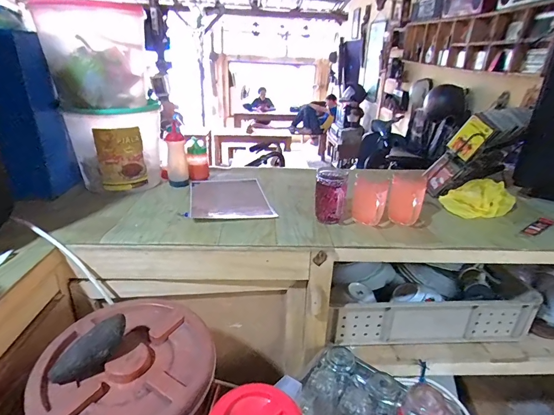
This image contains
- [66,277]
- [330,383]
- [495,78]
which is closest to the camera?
[330,383]

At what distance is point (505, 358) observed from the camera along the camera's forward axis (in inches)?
33.63

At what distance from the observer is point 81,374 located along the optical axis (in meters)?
0.51

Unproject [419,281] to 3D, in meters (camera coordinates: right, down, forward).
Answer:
(0.422, 0.218, 0.990)

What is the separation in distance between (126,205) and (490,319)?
3.284ft

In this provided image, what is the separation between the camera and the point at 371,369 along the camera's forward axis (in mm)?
732

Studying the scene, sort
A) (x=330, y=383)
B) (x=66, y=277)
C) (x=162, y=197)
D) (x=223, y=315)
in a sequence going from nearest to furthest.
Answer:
(x=330, y=383) → (x=66, y=277) → (x=223, y=315) → (x=162, y=197)

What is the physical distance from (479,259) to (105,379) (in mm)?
760

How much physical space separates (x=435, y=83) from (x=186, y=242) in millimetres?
2544

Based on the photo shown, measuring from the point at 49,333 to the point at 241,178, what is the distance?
0.63 m

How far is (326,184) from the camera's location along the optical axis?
759 millimetres

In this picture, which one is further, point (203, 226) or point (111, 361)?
point (203, 226)

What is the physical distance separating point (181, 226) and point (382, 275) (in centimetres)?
62.5

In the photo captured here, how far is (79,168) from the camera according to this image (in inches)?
35.94

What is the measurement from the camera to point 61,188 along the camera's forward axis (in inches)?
34.37

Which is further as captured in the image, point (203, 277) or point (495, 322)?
point (495, 322)

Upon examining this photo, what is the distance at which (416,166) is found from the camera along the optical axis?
2637 mm

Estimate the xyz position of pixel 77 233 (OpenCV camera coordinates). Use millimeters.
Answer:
(-436, 57, 735)

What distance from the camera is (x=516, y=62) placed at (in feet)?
5.37

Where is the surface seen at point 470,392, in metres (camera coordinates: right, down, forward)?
(0.702, 0.671, 1.209)

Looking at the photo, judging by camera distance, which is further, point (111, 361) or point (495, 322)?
point (495, 322)

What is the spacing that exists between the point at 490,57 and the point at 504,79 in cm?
16.6

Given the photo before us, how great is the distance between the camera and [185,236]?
72.8 cm
